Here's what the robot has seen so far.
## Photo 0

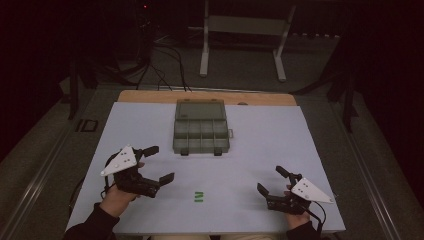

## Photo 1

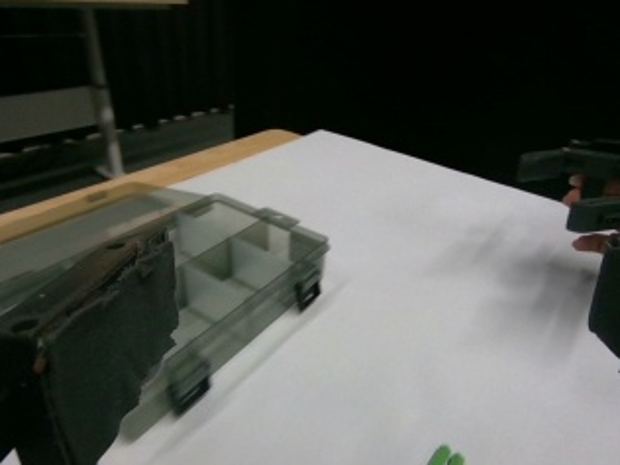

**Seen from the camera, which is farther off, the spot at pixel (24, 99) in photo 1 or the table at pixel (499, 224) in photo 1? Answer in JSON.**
{"estimate": "spot at pixel (24, 99) in photo 1"}

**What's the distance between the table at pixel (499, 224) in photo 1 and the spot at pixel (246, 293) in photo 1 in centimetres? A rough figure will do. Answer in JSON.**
{"estimate_cm": 30}

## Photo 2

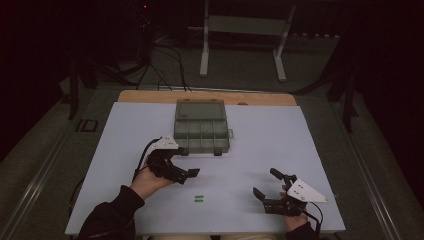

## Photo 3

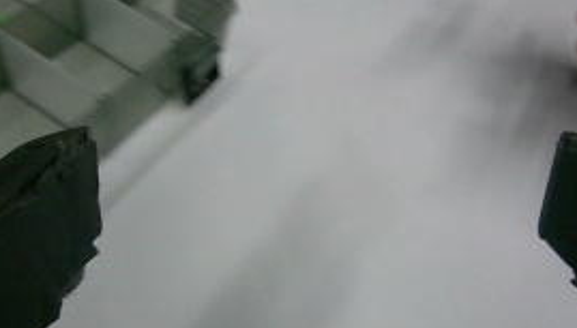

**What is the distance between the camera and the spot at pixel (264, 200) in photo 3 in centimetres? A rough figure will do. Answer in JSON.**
{"estimate_cm": 23}

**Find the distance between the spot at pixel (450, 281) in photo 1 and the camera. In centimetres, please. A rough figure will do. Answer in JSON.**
{"estimate_cm": 38}

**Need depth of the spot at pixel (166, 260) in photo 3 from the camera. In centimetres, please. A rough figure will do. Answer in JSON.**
{"estimate_cm": 20}

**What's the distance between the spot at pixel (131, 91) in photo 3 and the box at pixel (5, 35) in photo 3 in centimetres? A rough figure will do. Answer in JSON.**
{"estimate_cm": 6}

